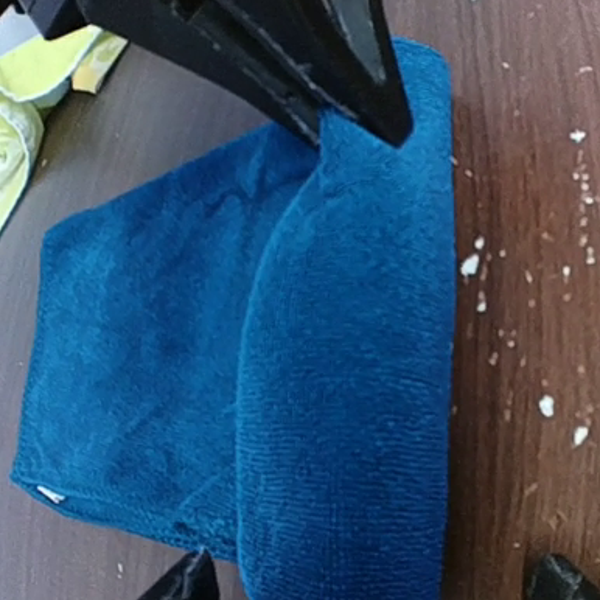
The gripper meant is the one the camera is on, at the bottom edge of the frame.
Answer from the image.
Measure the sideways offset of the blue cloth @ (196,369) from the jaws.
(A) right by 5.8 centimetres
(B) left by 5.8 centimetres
B
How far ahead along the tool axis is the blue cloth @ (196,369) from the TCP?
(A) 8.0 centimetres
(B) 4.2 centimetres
A
